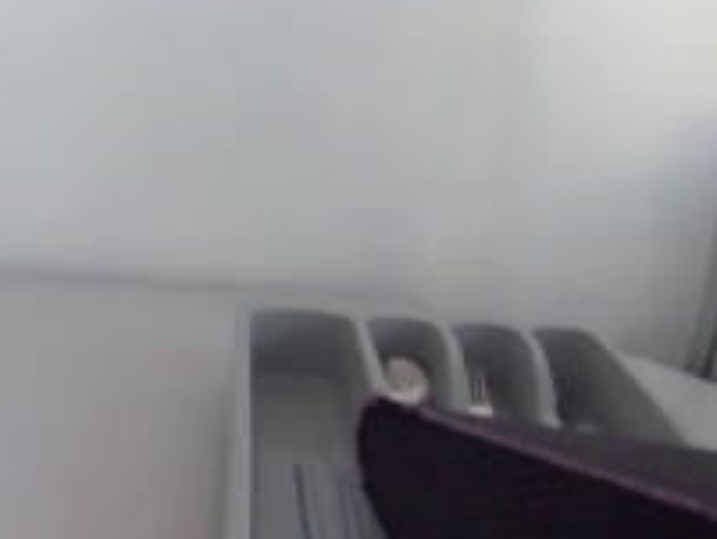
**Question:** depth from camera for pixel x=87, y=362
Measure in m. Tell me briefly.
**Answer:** Roughly 0.586 metres from the viewpoint.

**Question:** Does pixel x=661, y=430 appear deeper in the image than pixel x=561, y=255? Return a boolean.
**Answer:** False

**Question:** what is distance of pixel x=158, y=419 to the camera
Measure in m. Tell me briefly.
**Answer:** Depth: 0.517 metres.

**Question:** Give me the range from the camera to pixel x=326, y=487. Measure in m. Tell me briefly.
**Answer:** Its depth is about 0.470 metres.

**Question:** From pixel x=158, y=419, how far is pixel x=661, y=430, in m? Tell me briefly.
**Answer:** Estimated: 0.328 metres.

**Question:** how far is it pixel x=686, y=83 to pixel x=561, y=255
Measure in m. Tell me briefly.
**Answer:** It's about 0.257 metres.

